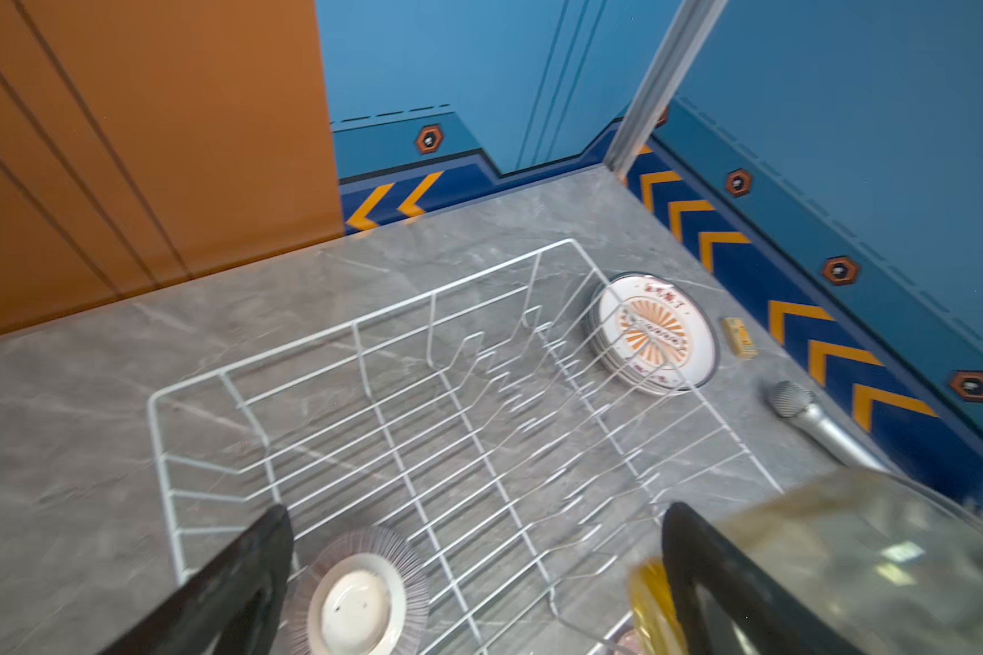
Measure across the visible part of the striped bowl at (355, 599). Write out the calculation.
Actual size ≈ 9.9 cm
Edges: (297, 590), (426, 590)
Size in pixels = 426 − 297 = 129 px
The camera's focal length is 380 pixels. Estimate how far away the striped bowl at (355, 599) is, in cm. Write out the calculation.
Distance from the camera = focal length × actual size ÷ size in pixels = 380 × 9.9 ÷ 129 = 29.2 cm
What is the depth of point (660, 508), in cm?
43.9
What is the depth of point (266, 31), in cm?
35.2
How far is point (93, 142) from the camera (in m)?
0.342
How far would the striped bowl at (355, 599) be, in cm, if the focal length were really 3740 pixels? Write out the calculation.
Distance from the camera = focal length × actual size ÷ size in pixels = 3740 × 9.9 ÷ 129 = 287.0 cm
